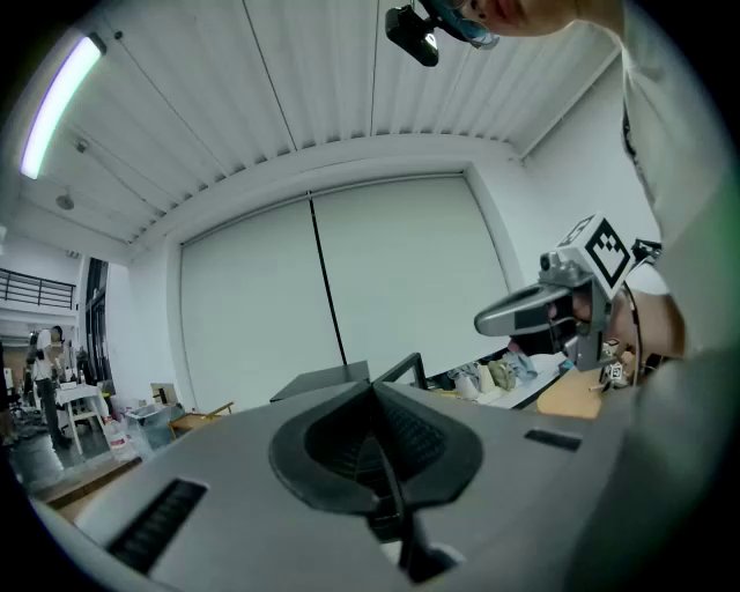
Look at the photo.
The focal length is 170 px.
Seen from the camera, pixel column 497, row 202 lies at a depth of 1454mm.
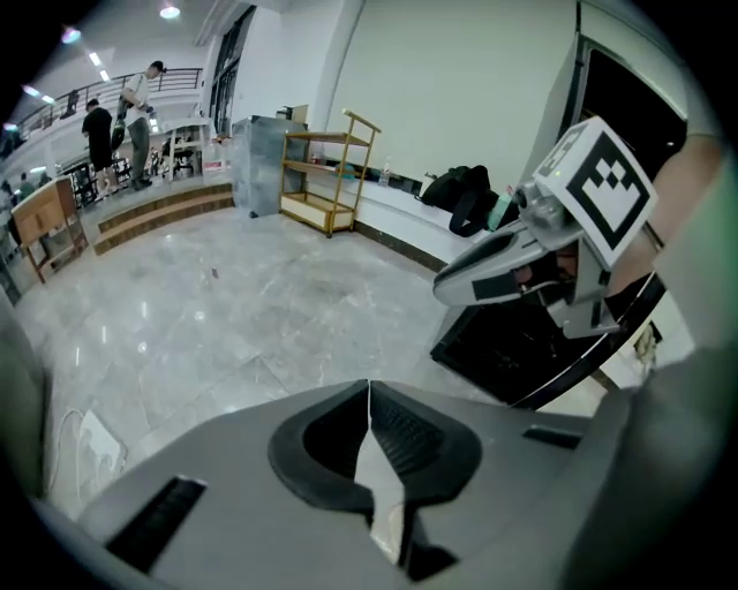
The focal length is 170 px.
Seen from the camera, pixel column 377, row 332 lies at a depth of 673mm.
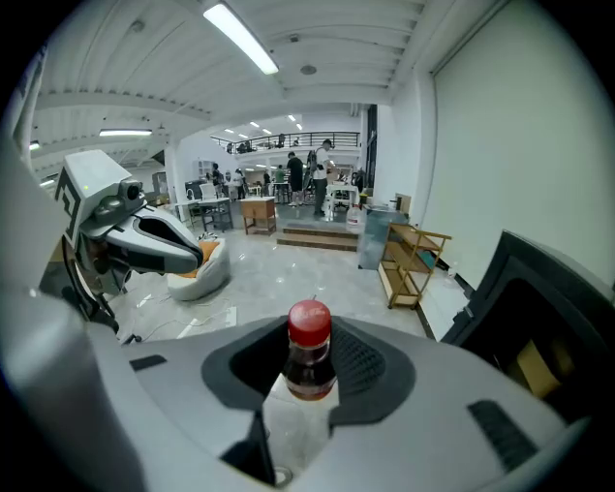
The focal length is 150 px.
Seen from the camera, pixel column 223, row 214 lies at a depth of 3618mm.
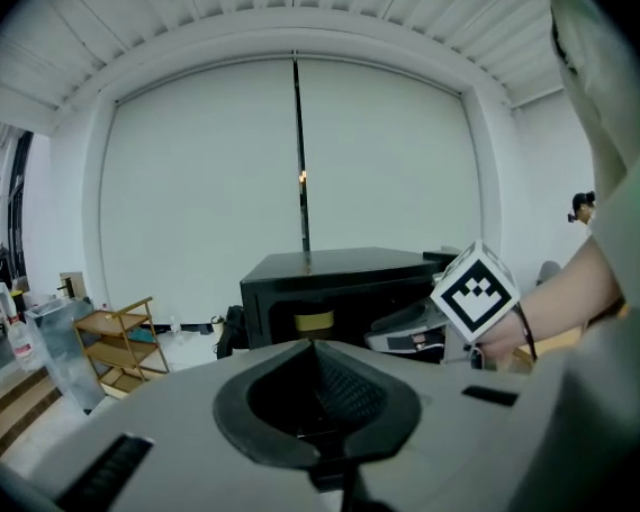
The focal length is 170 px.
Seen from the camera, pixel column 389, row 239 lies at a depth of 1219mm.
